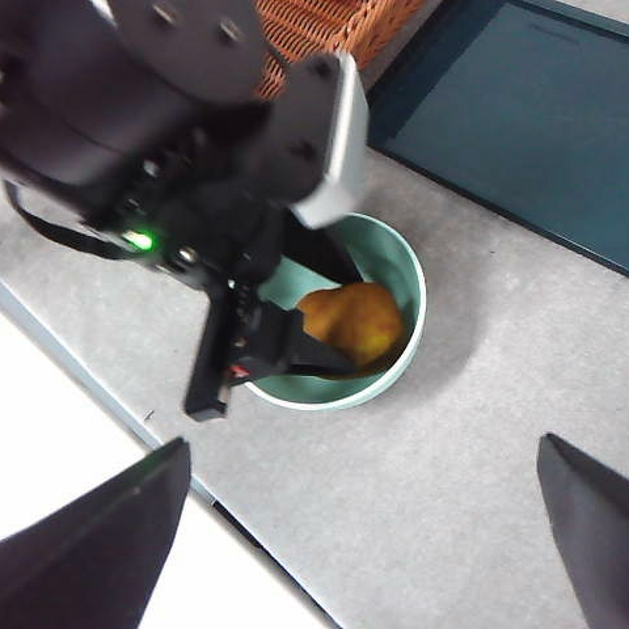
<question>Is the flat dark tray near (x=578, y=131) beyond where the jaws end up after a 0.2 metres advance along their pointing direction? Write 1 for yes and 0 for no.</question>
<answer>1</answer>
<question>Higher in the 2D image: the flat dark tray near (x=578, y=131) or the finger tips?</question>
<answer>the flat dark tray near (x=578, y=131)</answer>
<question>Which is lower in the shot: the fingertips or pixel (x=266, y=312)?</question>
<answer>the fingertips</answer>
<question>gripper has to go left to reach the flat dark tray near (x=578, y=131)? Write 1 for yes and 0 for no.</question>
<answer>0</answer>
